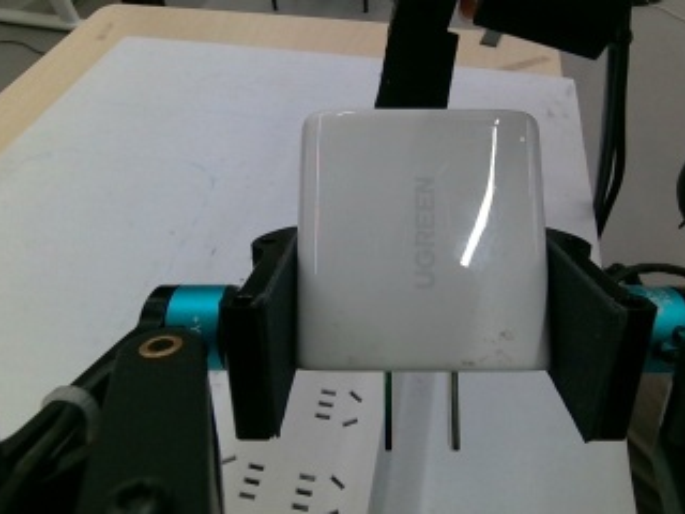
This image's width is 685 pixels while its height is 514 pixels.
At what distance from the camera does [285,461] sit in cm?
22.4

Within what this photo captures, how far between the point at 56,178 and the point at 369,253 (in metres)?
0.40

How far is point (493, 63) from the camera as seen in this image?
0.50m

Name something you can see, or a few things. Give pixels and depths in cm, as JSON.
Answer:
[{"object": "white power strip", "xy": [309, 459], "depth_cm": 22.4}, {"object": "white UGREEN charger", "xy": [418, 251], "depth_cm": 9.1}]

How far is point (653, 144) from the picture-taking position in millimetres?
1372

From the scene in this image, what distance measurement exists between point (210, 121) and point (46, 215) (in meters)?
0.16

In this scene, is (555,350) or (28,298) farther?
(28,298)

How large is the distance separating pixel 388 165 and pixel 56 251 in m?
0.34

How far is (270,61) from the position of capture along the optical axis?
1.629 ft

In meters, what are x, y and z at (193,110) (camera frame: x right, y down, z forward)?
(-0.140, -0.139, 0.451)

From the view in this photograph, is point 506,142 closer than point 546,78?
Yes

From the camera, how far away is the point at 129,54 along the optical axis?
522 millimetres

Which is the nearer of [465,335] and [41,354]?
[465,335]

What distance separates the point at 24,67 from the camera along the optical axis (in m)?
1.87

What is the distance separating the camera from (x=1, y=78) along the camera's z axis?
1.84m

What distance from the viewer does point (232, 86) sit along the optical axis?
471 millimetres

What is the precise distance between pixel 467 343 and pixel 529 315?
0.043ft

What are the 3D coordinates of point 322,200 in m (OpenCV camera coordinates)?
(-0.004, -0.011, 0.093)
